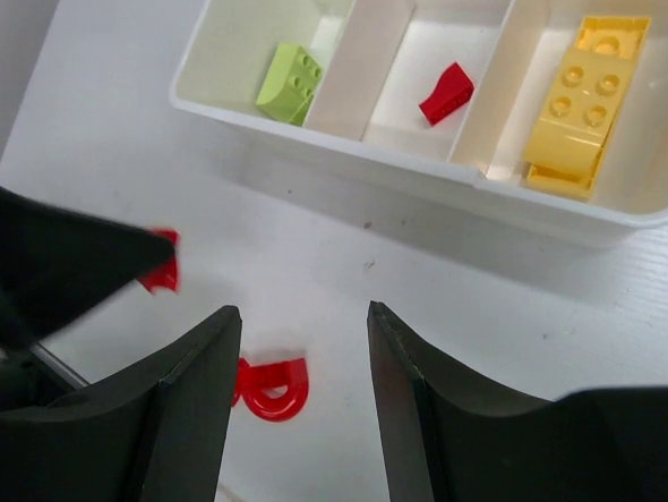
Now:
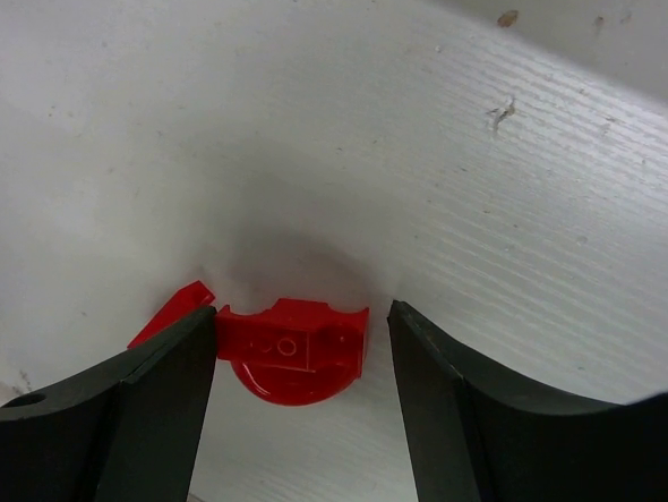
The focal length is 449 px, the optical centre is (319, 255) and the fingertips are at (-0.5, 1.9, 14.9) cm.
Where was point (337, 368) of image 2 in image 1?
[299, 390]
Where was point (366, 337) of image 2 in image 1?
[308, 372]
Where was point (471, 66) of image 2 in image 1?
[353, 245]
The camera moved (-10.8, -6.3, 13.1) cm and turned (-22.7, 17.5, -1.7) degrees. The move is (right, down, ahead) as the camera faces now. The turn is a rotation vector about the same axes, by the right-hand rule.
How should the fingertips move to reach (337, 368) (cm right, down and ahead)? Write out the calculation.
Match in image 1: (299, 390)
Lens distortion: small
Without the rotation = (299, 390) rotated by (22.7, -17.5, 1.7) degrees = (155, 207)
Parallax in x = 155 - 337 = -182 px
Pixels from centre = 155 - 319 = -164 px
Depth = (focal length × move right - pixels from centre × move ahead) / parallax = (449 × (-10.8) - (-164) × 13.1) / (-182) = (-4849.2 - (-2148.4)) / (-182) = -2700.8 / (-182) = 14.8 cm
Right of the camera = (x - centre x) × depth / focal length = (337 - 319) × 14.8 / 449 = 0.6 cm
Down from the camera = (y - centre y) × depth / focal length = (368 - 255) × 14.8 / 449 = 3.7 cm
From the fingertips = (right, down, depth) - fingertips = (0.6, 3.7, 14.8) - (-0.5, 1.9, 14.9) = (1.1, 1.8, -0.1) cm
Is that point where the fingertips would close? maybe
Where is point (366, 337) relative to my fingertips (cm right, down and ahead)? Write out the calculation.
Match in image 1: (308, 372)
Lens distortion: small
Without the rotation = (308, 372) rotated by (22.7, -17.5, 1.7) degrees = (164, 189)
Parallax in x = 164 - 366 = -202 px
Pixels from centre = 164 - 319 = -155 px
Depth = (focal length × move right - pixels from centre × move ahead) / parallax = (449 × (-10.8) - (-155) × 13.1) / (-202) = (-4849.2 - (-2030.5)) / (-202) = -2818.7 / (-202) = 14.0 cm
Right of the camera = (x - centre x) × depth / focal length = (366 - 319) × 14.0 / 449 = 1.5 cm
Down from the camera = (y - centre y) × depth / focal length = (337 - 255) × 14.0 / 449 = 2.6 cm
From the fingertips = (right, down, depth) - fingertips = (1.5, 2.6, 14.0) - (-0.5, 1.9, 14.9) = (2.0, 0.7, -0.9) cm
Is that point where the fingertips would close? yes
